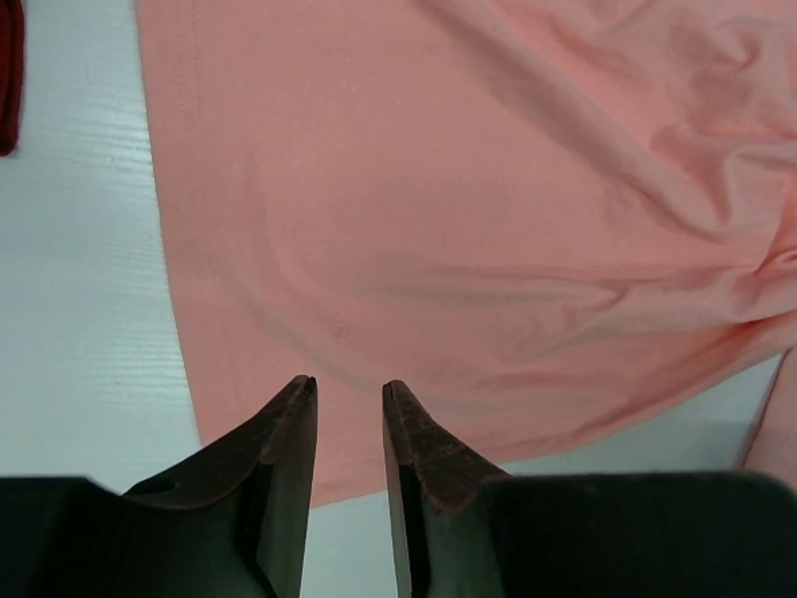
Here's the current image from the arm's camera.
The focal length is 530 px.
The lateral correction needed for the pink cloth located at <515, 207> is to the right.
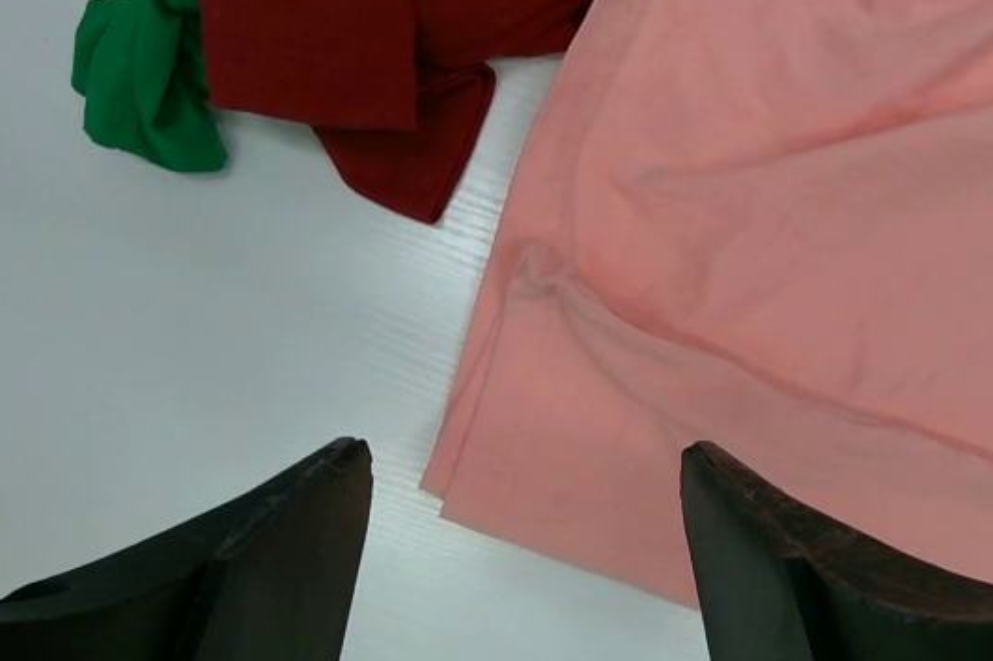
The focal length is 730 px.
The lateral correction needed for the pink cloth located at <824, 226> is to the right.
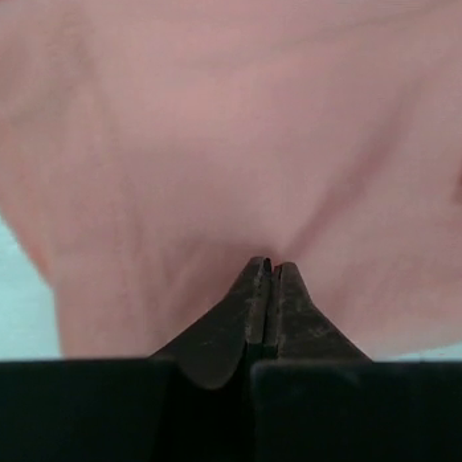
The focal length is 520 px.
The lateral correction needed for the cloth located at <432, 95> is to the right.
